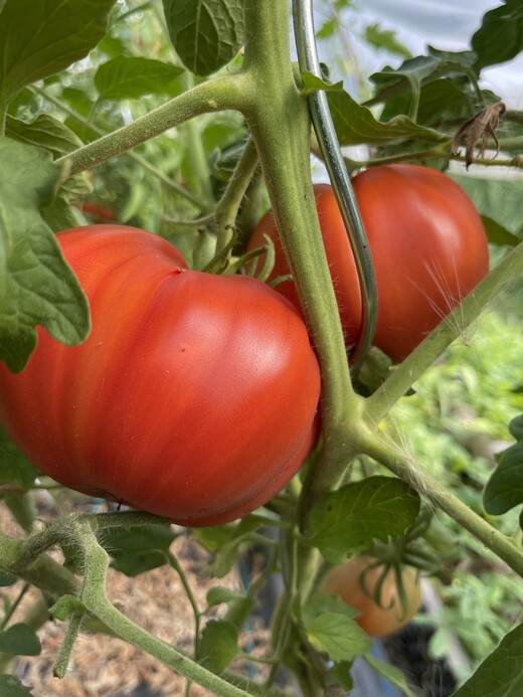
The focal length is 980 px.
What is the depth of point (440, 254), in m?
0.396
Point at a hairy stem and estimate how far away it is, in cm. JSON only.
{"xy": [159, 122], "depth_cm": 32.3}
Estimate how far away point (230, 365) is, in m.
0.326
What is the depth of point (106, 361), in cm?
32.3
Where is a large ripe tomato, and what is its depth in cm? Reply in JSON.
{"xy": [400, 252], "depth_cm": 39.7}
